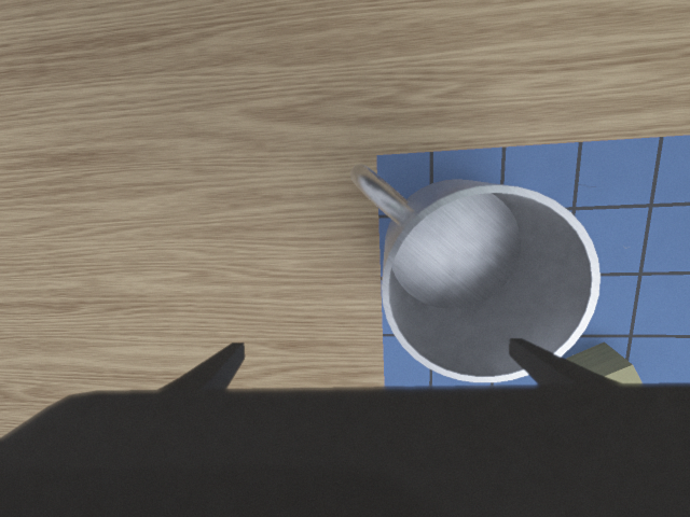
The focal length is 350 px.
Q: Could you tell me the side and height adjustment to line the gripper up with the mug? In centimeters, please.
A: 7.9 centimeters to the right, 0.7 centimeters up
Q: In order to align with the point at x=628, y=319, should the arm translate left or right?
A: right
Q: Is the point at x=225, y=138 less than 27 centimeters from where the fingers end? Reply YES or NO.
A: YES
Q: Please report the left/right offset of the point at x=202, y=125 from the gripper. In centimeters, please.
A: 11.0 centimeters to the left
